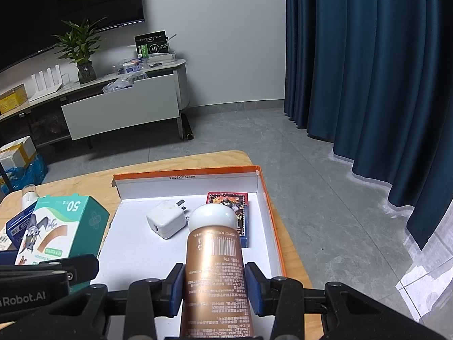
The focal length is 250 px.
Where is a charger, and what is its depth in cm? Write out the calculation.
Pixel: (165, 219)
Endpoints: (152, 229), (183, 206)
Apparent size = sqrt((183 - 152)**2 + (229 - 206)**2) = 39 px
Physical size ~ 5.2 cm
Distance = focal length * physical size / apparent size = 250 * 5.2 / 39 = 33.3 cm
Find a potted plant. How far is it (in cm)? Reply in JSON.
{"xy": [77, 45], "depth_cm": 103.2}
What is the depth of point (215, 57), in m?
1.449
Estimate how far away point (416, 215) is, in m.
0.691
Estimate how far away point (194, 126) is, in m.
1.576
